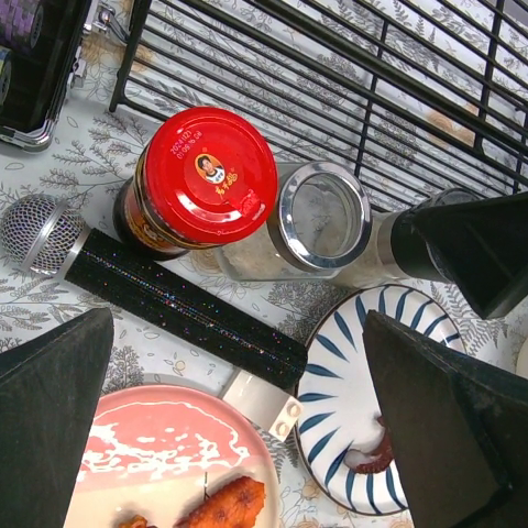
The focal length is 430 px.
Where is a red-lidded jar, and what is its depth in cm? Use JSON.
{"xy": [200, 191], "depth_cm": 19.9}
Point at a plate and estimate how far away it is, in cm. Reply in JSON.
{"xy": [337, 424], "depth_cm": 37.0}
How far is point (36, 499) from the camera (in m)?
0.10
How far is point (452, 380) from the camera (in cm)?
8.7
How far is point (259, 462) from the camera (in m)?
0.34
